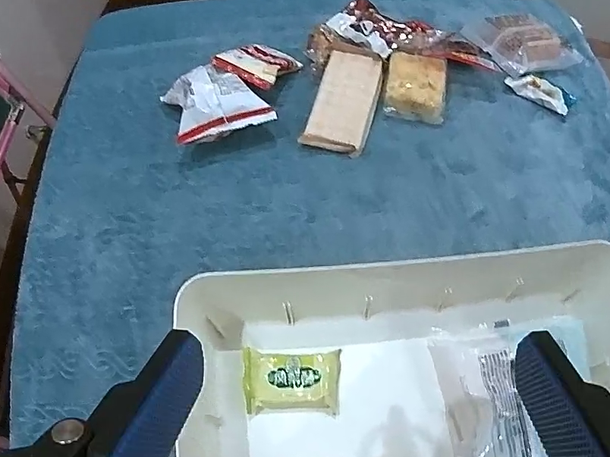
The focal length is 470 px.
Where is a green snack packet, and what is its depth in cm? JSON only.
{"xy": [278, 383], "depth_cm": 31.1}
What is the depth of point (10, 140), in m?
0.590
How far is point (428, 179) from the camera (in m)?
0.422
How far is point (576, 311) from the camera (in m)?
0.353
